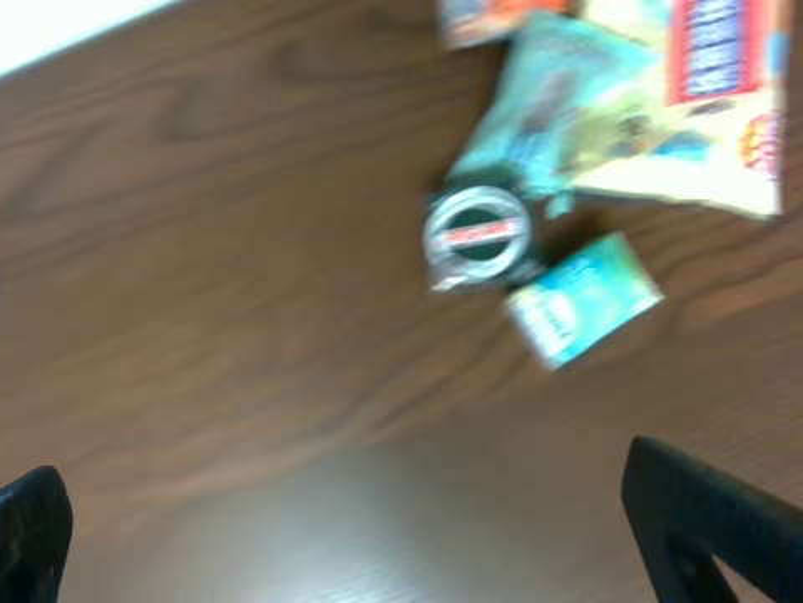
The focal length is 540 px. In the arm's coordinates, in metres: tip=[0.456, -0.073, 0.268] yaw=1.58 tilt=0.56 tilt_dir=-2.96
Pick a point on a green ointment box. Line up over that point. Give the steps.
Green ointment box: pixel (596, 292)
Going straight down, the gripper lands at: (375, 401)
Gap right in the image ≈ 0.135 m
Gap up in the image ≈ 0.070 m
Image right, in the arm's axes = (cos(yaw), sin(yaw)) = (cos(1.58), sin(1.58)) = (-0.009, 1.000)
Image up, in the arm's axes = (-sin(yaw), cos(yaw)) = (-1.000, -0.009)
Move = gap right · image right + gap up · image up = 0.135 · (-0.009, 1.000) + 0.070 · (-1.000, -0.009) = (-0.071, 0.134) m
Target = tip + move = (0.456, -0.073) + (-0.071, 0.134) = (0.385, 0.061) m
Length of the move = √((-0.071)² + 0.134²) = 0.152 m
Lined up already (within 0.02 m)? 0.152 ≥ 0.02, so no
